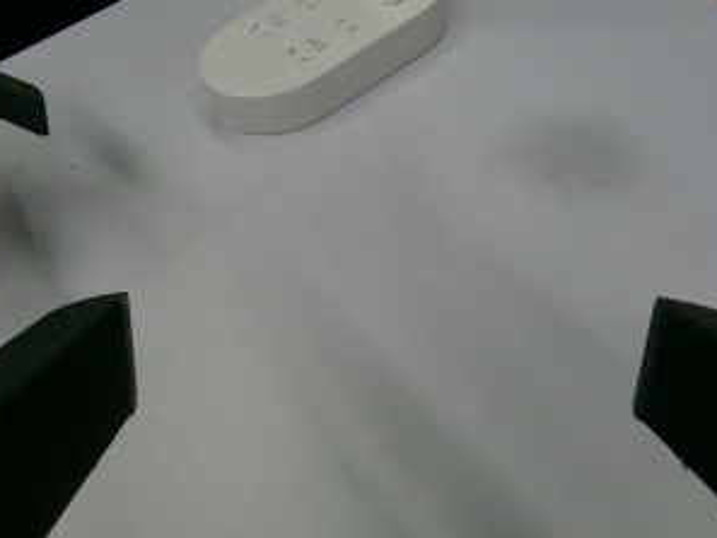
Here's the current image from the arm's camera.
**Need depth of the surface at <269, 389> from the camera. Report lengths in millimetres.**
around 231 mm

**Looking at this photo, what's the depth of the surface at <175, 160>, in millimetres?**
around 330 mm

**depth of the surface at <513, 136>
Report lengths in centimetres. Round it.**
around 29 cm

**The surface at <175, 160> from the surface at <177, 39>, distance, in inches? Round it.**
around 6 in

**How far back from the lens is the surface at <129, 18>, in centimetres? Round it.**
around 45 cm

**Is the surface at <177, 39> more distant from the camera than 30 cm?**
yes

